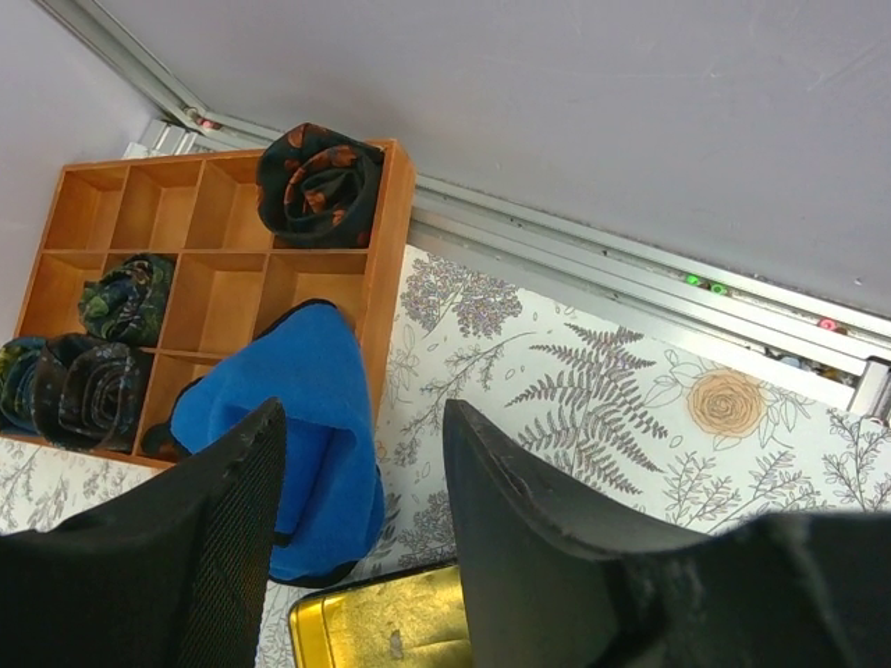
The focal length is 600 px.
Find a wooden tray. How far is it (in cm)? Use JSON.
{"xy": [169, 208], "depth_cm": 56.5}
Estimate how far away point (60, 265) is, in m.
0.57
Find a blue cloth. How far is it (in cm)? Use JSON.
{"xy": [300, 365], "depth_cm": 36.2}
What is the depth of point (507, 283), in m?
0.43
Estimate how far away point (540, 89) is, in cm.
33.7
